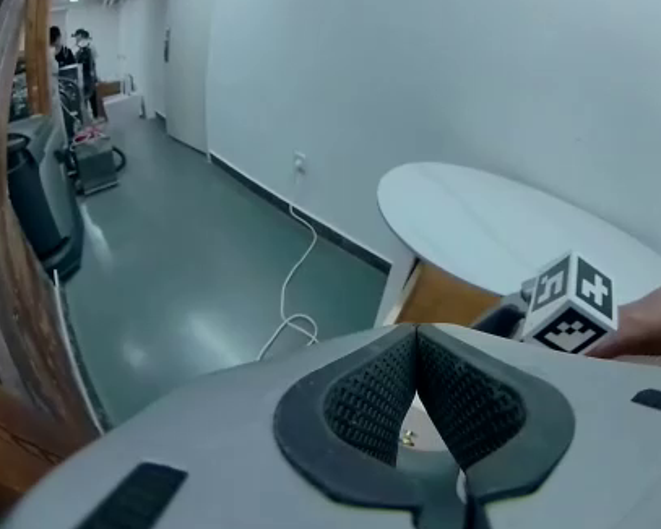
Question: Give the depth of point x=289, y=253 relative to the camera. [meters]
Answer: 1.406

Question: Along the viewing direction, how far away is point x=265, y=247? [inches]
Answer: 56.3

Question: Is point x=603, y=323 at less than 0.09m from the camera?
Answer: Nope.

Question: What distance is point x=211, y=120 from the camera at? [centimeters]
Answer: 181.3

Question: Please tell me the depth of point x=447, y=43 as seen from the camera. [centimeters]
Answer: 55.5

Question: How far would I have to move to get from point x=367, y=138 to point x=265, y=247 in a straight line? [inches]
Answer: 32.3

